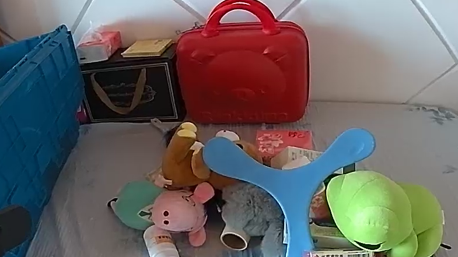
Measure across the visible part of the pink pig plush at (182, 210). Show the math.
Physical size ≈ 9.3 cm
Opposite edges: (152, 205), (206, 215)
Size in pixels = √((206 - 152)² + (215 - 205)²) = 55 px
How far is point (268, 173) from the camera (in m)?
0.535
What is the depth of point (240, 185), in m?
0.578
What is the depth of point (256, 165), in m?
0.541
